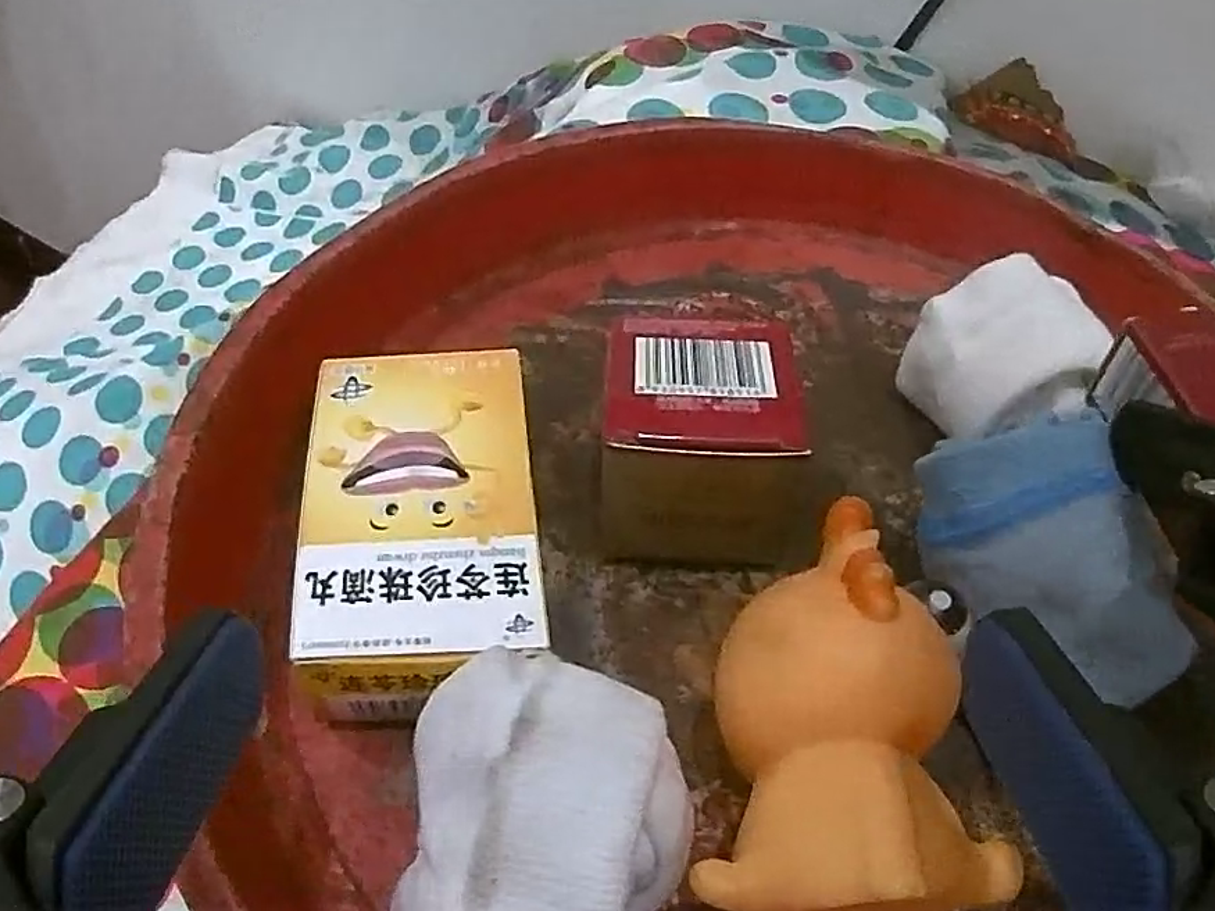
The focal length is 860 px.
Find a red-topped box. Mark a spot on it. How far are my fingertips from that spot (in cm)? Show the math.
Where the fingertips would meet: at (612, 592), depth ~ 13.1 cm
Red-topped box: at (704, 421), depth ~ 18.0 cm
Forward = object depth - fingertip depth = 18.0 - 13.1 = 4.9 cm
Right of the fingertips ~ 1.9 cm
Down from the fingertips ~ -2.4 cm
Straight-line distance = sqrt(forward**2 + right**2 + down**2) = sqrt(4.9**2 + 1.9**2 + (-2.4)**2) = 5.8 cm
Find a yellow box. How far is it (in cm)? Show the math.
Pixel: (420, 528)
Opposite edges: (299, 544), (536, 530)
Size in pixels = sqrt((536 - 299)**2 + (544 - 530)**2) = 237 px
Real size ~ 5.0 cm
Depth = focal length * real size / size in pixels = 860 * 5.0 / 237 = 18.1 cm
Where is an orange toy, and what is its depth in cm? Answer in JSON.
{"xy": [836, 672], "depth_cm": 13.4}
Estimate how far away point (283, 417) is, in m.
0.21
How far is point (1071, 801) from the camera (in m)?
0.07
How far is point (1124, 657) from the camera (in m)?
0.15
